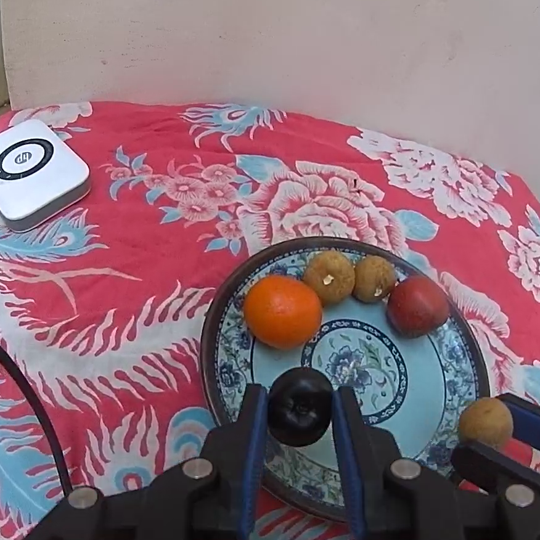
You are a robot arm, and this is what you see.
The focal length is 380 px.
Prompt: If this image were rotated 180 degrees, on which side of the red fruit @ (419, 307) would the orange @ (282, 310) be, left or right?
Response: right

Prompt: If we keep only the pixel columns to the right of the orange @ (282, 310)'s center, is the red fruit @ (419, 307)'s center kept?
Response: yes

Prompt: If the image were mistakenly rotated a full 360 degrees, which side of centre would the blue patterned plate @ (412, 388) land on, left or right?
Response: right

